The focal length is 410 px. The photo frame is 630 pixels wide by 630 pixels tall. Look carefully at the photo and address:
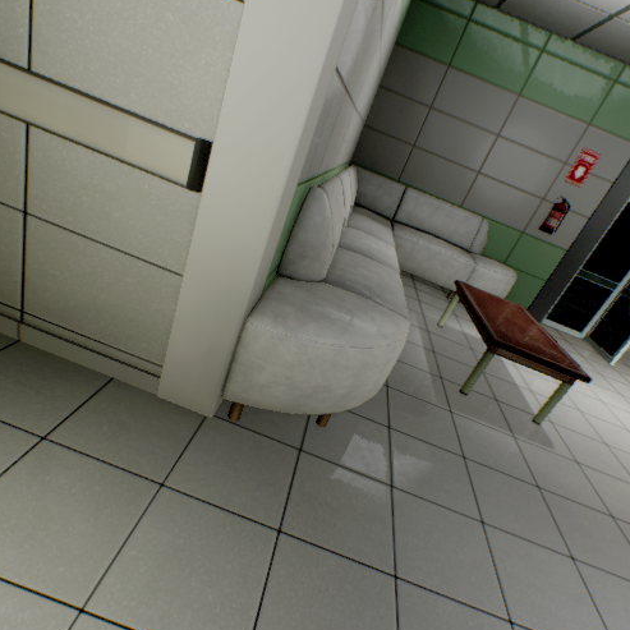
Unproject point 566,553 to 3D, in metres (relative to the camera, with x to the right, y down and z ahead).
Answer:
(1.29, 1.24, 2.04)

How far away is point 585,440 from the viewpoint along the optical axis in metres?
3.36

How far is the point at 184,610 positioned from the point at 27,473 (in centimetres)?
75

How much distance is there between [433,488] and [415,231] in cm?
437

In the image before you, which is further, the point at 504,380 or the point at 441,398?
the point at 504,380

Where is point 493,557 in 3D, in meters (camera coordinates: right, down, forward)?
(0.83, 1.14, 1.84)

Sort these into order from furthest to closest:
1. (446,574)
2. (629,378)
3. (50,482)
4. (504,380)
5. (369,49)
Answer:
(629,378), (504,380), (369,49), (446,574), (50,482)

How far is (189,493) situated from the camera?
1554 mm

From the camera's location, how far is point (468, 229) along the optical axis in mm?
6125

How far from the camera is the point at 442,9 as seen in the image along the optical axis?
5.54m

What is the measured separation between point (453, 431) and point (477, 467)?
1.03 feet

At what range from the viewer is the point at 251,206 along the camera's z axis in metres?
1.60

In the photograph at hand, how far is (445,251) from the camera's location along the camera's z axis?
5.65m

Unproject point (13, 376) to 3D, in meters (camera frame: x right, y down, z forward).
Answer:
(-1.35, 0.28, 1.77)

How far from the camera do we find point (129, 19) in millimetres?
1468

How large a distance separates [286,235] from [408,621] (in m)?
1.92

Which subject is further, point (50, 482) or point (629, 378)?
point (629, 378)

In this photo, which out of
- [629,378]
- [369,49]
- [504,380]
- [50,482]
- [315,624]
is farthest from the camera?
[629,378]

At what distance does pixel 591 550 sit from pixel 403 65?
5.84m

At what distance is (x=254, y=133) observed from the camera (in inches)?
59.5

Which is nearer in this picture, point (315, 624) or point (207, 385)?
point (315, 624)

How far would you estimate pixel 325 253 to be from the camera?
93.6 inches

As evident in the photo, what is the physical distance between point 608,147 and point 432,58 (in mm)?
2636
